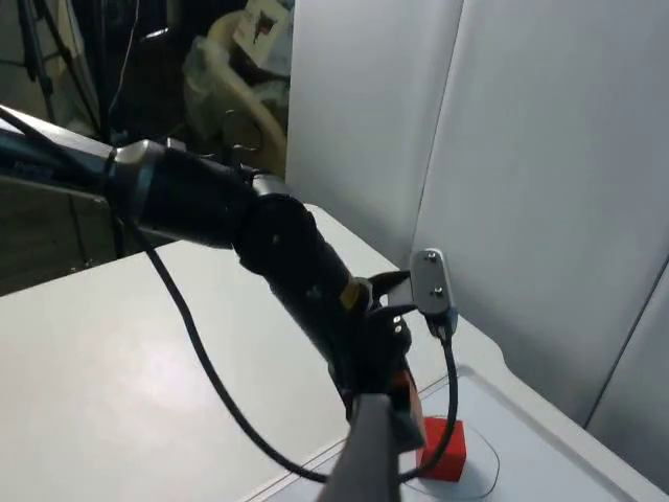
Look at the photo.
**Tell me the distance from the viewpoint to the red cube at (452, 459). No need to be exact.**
The camera is 0.71 m from the red cube at (452, 459).

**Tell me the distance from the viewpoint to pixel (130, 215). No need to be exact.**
The camera is 0.37 m from pixel (130, 215).

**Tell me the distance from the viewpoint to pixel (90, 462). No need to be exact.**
The camera is 0.72 m from pixel (90, 462).

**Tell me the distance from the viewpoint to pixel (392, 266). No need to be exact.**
The camera is 1.10 m from pixel (392, 266).

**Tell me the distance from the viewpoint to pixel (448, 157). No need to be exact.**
The camera is 0.98 m from pixel (448, 157).

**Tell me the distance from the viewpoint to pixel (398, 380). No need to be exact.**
The camera is 0.51 m from pixel (398, 380).

